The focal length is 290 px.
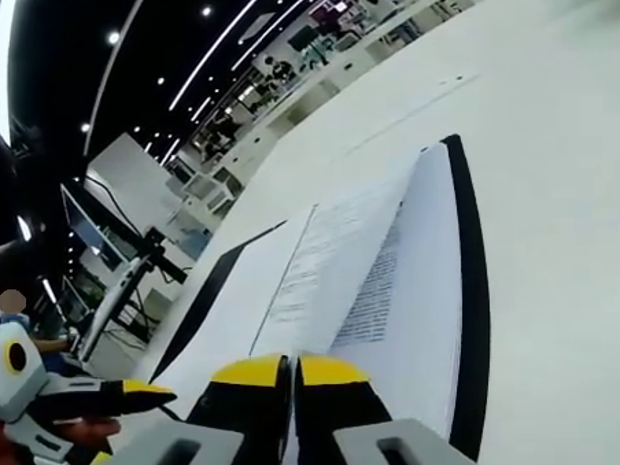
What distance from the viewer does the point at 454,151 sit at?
0.25 metres

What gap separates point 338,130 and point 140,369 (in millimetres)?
658

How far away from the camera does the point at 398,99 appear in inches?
18.52

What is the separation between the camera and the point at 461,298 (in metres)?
0.15

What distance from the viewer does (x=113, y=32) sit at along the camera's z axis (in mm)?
2018

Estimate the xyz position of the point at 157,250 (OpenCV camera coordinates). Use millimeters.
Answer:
(-409, 49, 702)

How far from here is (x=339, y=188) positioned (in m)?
0.39

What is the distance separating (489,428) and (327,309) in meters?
0.15

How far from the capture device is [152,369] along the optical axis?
421mm

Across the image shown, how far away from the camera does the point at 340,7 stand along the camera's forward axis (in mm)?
3811

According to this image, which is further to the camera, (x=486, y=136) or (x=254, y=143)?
(x=254, y=143)

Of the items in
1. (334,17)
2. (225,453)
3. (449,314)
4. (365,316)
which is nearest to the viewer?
(225,453)

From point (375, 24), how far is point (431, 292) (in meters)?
4.57

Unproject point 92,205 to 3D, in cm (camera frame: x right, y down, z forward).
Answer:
(-49.8, -6.3, 53.0)

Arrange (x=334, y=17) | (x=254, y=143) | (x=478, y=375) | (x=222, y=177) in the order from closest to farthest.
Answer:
(x=478, y=375) → (x=254, y=143) → (x=222, y=177) → (x=334, y=17)

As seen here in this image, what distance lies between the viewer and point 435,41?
58.2 cm

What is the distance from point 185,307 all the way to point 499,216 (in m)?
0.54

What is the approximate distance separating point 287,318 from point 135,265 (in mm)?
448

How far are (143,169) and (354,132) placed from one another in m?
4.75

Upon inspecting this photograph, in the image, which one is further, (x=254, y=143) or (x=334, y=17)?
(x=334, y=17)

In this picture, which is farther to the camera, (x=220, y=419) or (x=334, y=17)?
(x=334, y=17)

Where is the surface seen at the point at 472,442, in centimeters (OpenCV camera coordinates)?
(7.6, 9.3, 8.9)

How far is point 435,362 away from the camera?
12.7 centimetres
